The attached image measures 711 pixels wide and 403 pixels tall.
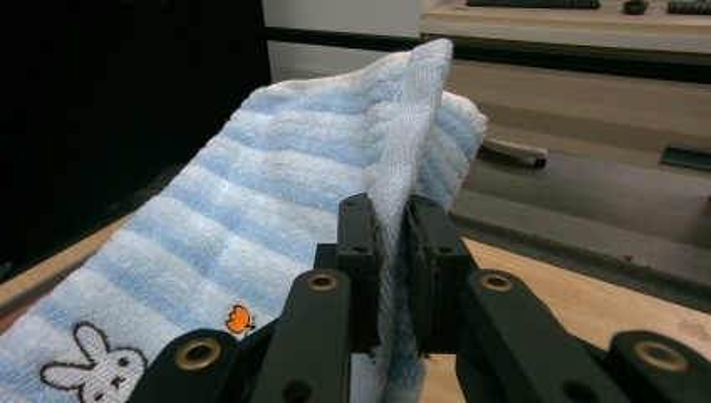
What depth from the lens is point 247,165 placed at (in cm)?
16.4

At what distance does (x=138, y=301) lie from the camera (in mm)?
104

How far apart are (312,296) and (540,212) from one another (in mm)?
1596

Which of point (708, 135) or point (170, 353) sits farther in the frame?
point (708, 135)

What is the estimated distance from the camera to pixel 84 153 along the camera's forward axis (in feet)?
3.567

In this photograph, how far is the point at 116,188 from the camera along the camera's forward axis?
1.197 m

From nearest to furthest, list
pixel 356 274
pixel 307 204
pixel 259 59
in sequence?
pixel 356 274
pixel 307 204
pixel 259 59

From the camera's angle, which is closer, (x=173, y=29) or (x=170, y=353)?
(x=170, y=353)

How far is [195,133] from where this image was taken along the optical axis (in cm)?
136.5

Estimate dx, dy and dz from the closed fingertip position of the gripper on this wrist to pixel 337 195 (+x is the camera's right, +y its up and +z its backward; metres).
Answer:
(-0.015, 0.009, -0.024)

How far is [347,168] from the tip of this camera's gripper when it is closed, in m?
0.037

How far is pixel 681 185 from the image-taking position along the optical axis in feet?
5.226

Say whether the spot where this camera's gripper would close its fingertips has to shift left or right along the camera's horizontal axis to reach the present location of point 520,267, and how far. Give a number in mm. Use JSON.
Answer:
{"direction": "right", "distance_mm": 189}

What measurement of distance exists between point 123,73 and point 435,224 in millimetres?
1305

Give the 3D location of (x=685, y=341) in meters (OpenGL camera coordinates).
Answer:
(0.316, -0.135, -0.348)

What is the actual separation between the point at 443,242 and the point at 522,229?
1.450 m

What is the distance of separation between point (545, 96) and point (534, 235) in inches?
19.82

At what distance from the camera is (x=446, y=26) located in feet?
3.985

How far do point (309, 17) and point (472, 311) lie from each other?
1.562 metres

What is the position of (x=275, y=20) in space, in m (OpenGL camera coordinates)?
(-0.327, 0.746, -1.505)

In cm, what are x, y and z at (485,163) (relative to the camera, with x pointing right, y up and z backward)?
(64.6, 18.4, -180.2)

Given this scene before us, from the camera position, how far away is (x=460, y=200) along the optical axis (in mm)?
1557

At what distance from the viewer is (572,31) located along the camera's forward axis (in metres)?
1.049

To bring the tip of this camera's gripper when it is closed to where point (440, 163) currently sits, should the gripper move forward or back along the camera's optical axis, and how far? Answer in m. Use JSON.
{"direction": "forward", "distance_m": 0.020}

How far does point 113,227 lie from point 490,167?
5.303ft

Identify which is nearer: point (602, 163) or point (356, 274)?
point (356, 274)

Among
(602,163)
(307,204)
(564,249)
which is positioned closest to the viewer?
(307,204)
